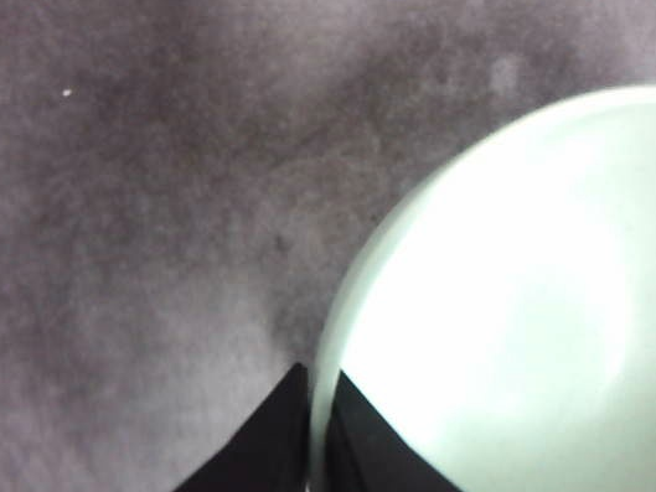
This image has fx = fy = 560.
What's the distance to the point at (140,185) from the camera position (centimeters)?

14.1 cm, roughly.

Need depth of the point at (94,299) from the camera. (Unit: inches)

Somewhere near 5.5 in.

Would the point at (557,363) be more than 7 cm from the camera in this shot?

yes

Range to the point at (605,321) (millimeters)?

152 mm from the camera.

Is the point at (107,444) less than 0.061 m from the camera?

no

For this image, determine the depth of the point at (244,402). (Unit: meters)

Depth: 0.156 m.

